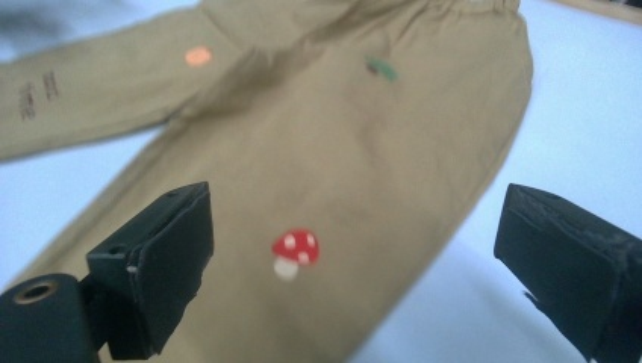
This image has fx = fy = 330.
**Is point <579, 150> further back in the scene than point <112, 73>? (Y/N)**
N

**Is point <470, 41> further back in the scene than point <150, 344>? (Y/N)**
Y

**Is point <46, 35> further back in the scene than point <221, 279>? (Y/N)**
Y

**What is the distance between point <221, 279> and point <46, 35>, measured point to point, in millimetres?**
~346mm

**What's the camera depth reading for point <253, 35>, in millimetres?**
~311mm

